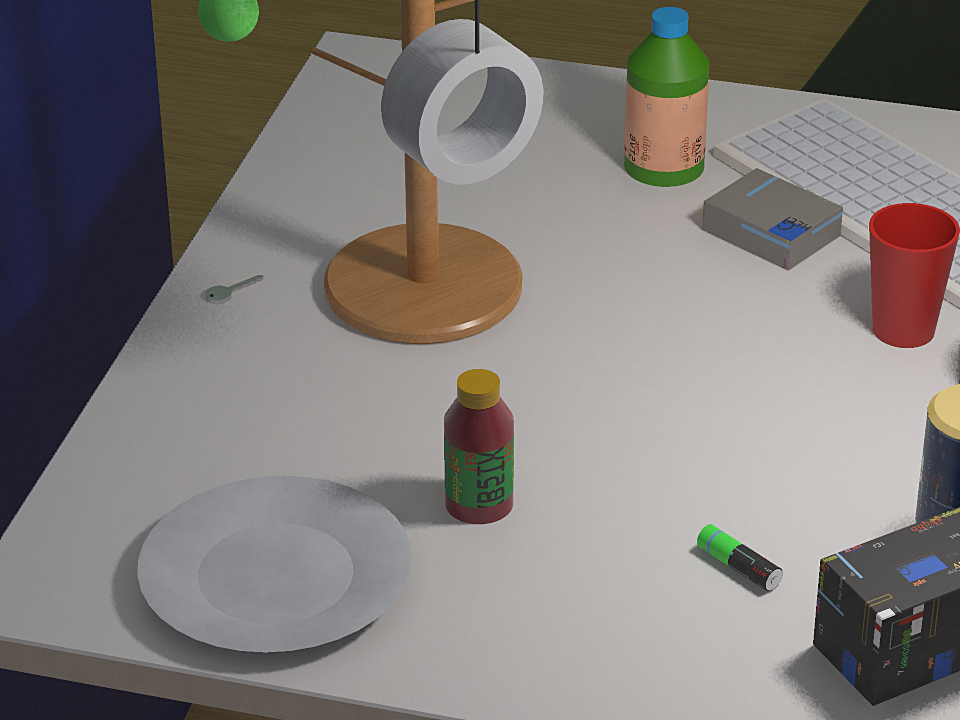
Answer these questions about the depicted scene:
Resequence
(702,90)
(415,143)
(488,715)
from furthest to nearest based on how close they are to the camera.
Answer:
1. (702,90)
2. (415,143)
3. (488,715)

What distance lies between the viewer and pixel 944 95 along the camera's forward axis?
3186mm

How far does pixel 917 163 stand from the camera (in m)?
2.29

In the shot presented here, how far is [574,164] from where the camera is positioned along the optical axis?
2.33m

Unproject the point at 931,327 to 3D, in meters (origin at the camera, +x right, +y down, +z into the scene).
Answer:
(0.348, -0.025, 2.100)

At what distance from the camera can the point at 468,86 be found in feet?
7.99

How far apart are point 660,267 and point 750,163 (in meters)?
0.16

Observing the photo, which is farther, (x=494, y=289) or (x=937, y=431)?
(x=494, y=289)

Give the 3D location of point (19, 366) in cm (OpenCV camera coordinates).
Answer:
(-40.3, 0.6, 238.0)

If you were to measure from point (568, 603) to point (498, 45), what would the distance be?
0.39 meters

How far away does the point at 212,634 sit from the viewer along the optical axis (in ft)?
5.96

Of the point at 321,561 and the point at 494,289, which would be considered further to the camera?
the point at 494,289

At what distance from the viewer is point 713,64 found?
417.6cm

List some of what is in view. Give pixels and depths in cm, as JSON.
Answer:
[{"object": "bottle", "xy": [479, 451], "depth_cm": 189.4}, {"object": "cup", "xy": [909, 271], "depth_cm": 205.3}]

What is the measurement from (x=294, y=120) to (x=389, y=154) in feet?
0.34

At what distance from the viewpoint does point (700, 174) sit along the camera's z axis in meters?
2.31

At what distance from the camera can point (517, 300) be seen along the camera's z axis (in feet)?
7.05

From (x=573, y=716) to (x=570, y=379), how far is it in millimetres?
372
